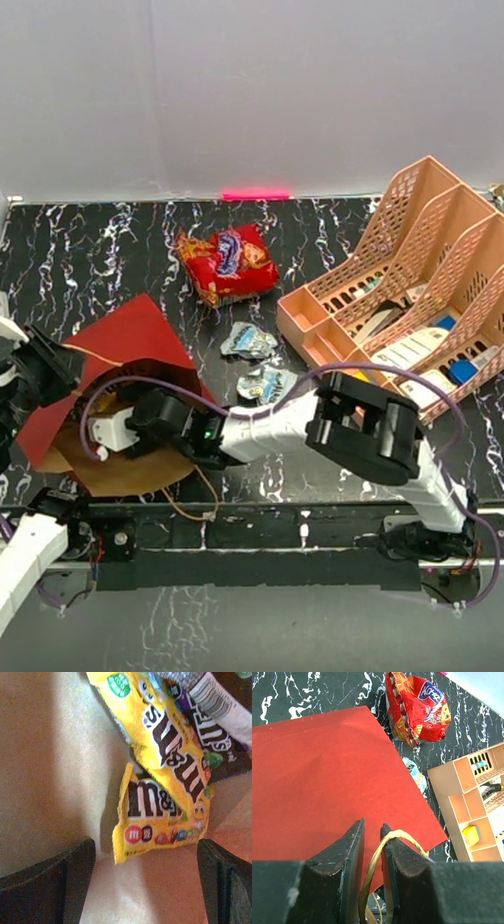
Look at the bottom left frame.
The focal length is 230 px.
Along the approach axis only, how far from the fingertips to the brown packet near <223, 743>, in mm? About 80 mm.
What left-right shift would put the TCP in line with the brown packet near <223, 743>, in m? 0.061 m right.
